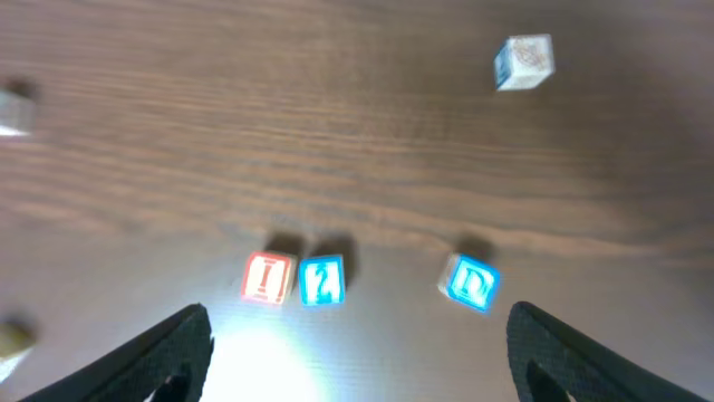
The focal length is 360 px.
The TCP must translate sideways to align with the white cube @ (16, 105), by 11.0 inches left.
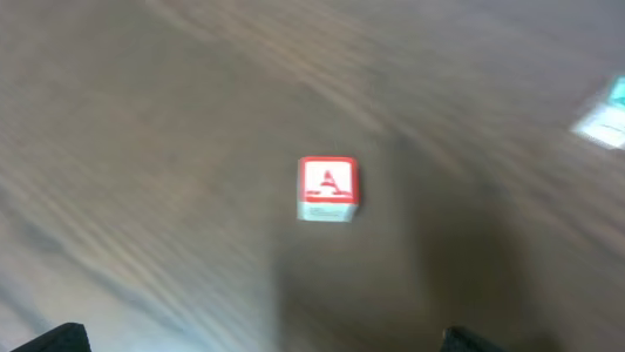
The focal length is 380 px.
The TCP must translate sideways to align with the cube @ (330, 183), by 1.6 inches right.
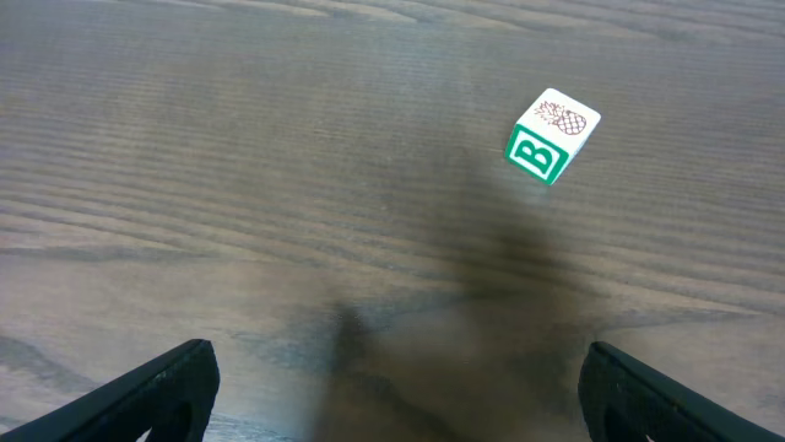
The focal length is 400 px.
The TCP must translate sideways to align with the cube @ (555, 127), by 3.0 inches right.
